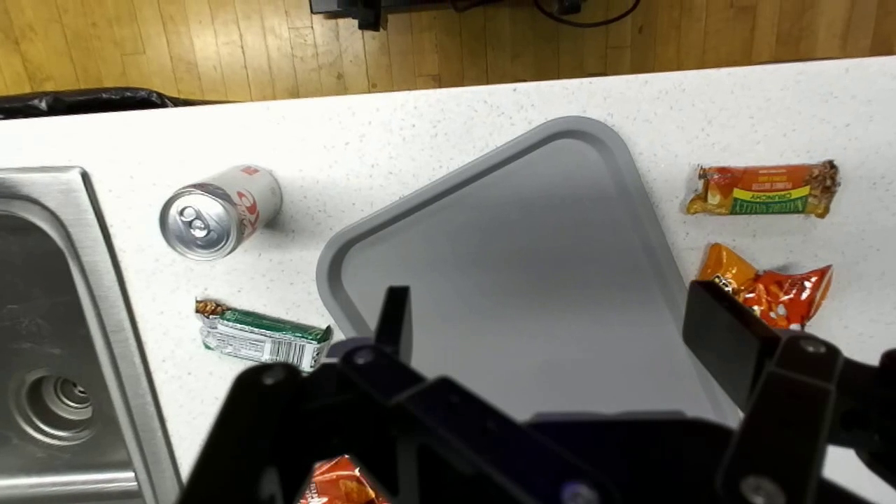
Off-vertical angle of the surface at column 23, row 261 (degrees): 88°
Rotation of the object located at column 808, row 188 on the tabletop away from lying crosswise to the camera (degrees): 0°
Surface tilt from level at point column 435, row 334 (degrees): 1°
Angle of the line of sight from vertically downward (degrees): 18°
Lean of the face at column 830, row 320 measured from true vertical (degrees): 90°
